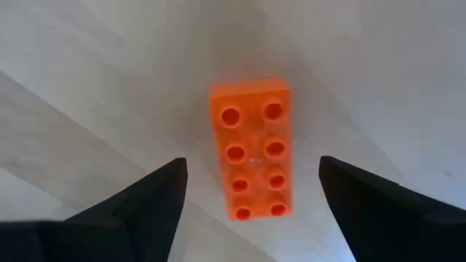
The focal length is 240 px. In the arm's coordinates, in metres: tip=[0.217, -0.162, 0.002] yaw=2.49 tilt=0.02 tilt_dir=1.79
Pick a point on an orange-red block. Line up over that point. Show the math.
Orange-red block: pixel (250, 148)
Going straight down, the gripper lands at: (255, 169)
Gap right in the picture ≈ -0.003 m
Gap up in the picture ≈ 0.013 m
Picture right, in the arm's axes = (cos(yaw), sin(yaw)) = (cos(2.49), sin(2.49)) = (-0.795, 0.606)
Picture up, in the arm's axes = (-sin(yaw), cos(yaw)) = (-0.606, -0.795)
Move = gap right × picture right + gap up × picture up = -0.003 × (-0.795, 0.606) + 0.013 × (-0.606, -0.795) = (-0.005, -0.012) m
Goal = tip + move = (0.217, -0.162) + (-0.005, -0.012) = (0.212, -0.174) m
Length of the move = √((-0.005)² + (-0.012)²) = 0.013 m
Lined up to begin with (within 0.02 m)? 0.013 < 0.02, so yes
